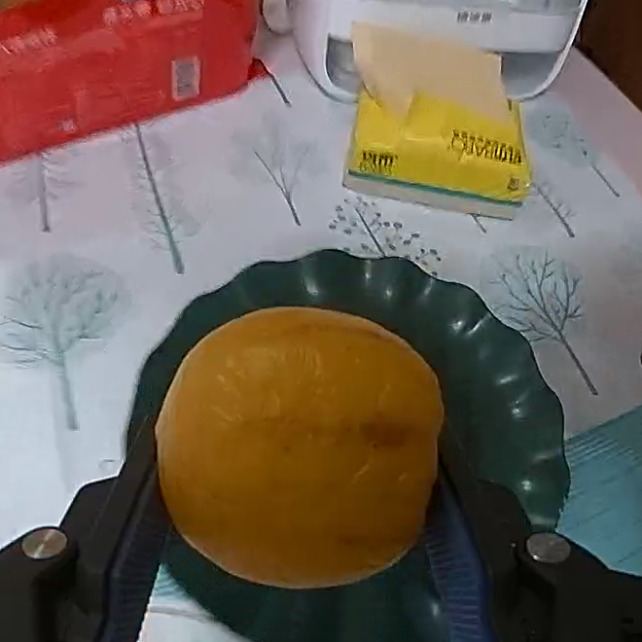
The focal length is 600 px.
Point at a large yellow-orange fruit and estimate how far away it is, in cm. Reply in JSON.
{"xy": [299, 427], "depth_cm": 8.5}
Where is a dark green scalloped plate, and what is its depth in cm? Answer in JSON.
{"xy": [504, 413], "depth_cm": 32.5}
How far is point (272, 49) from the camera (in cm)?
55.5
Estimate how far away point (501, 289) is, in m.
0.40
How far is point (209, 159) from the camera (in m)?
0.45
